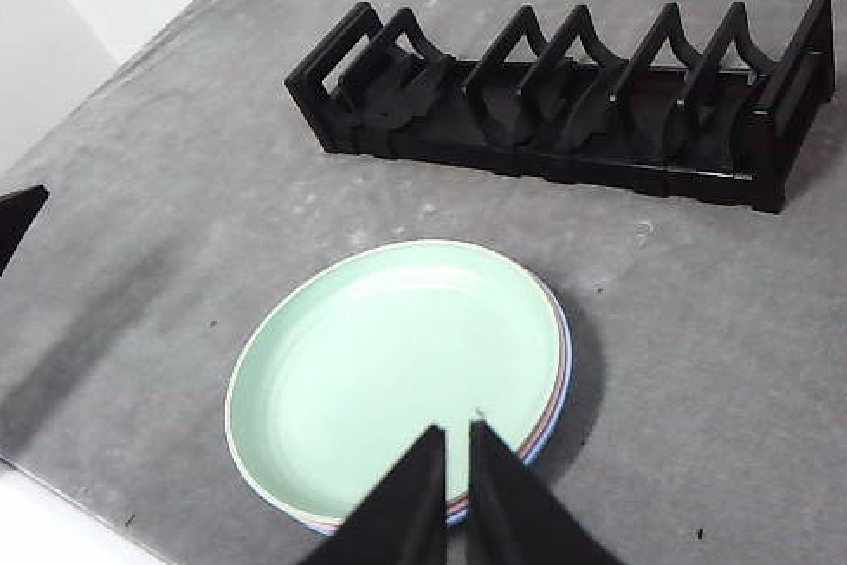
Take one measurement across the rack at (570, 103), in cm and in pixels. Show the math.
Actual size: about 41.1 cm
Opposite edges: (302, 113), (829, 101)
Size in pixels = sqrt((829 - 302)^2 + (113 - 101)^2) = 527 px
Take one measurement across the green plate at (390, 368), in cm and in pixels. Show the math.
Actual size: about 21.0 cm
Opposite edges: (225, 397), (571, 373)
Size in pixels = sqrt((571 - 225)^2 + (397 - 373)^2) = 347 px
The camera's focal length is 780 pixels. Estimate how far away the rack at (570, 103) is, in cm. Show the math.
Depth = focal length * actual size / size in pixels = 780 * 41.1 / 527 = 60.8 cm
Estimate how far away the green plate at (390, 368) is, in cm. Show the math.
Depth = focal length * actual size / size in pixels = 780 * 21.0 / 347 = 47.2 cm
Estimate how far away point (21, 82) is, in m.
1.569
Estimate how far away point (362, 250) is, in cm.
59.9
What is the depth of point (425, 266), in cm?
51.9
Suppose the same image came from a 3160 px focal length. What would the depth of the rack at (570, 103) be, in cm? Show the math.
Depth = focal length * actual size / size in pixels = 3160 * 41.1 / 527 = 246.4 cm
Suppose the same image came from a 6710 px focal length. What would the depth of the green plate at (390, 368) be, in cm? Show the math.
Depth = focal length * actual size / size in pixels = 6710 * 21.0 / 347 = 406.1 cm
